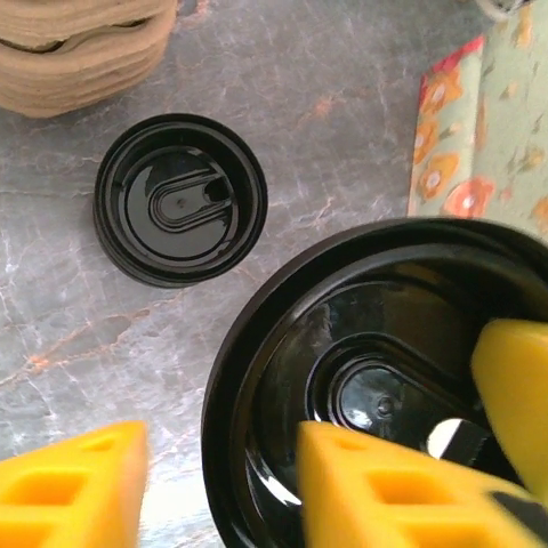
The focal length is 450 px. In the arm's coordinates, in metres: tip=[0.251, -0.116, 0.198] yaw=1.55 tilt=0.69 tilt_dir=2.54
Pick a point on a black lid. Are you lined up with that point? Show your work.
Black lid: at (180, 200)
Spot straight below the gripper: (218, 438)
Offset right in the image ≈ 0.037 m (measured in the arm's xy plane; from this camera angle, the point appears left of the landing spot)
Offset up in the image ≈ 0.093 m
Image right, in the arm's axes = (cos(yaw), sin(yaw)) = (cos(1.55), sin(1.55)) = (0.021, 1.000)
Image up, in the arm's axes = (-sin(yaw), cos(yaw)) = (-1.000, 0.021)
Move = offset right × image right + offset up × image up = 0.037 × (0.021, 1.000) + 0.093 × (-1.000, 0.021) = (-0.092, 0.039) m
New position = tip + move = (0.251, -0.116) + (-0.092, 0.039) = (0.159, -0.077) m
Distance to move = √((-0.092)² + 0.039²) = 0.100 m
Lined up (within 0.02 m)? 0.100 ≥ 0.02, so no
